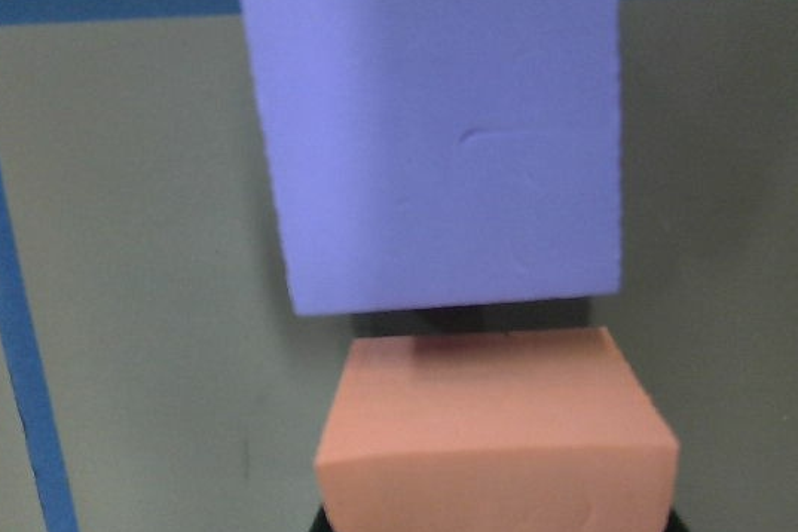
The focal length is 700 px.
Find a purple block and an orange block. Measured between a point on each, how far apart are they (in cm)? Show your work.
Purple block: pixel (440, 119), depth ≈ 11.5 cm
Orange block: pixel (497, 468), depth ≈ 11.6 cm
Gap across the image ≈ 5.9 cm
Depth gap = 11.6 − 11.5 = 0.1 cm
Straight-line distance = √(gap across the image² + depth gap²) = √(5.9² + 0.1²) = 5.9 cm
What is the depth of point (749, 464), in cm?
20.5
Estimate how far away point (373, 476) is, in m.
0.118
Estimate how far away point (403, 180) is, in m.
0.118
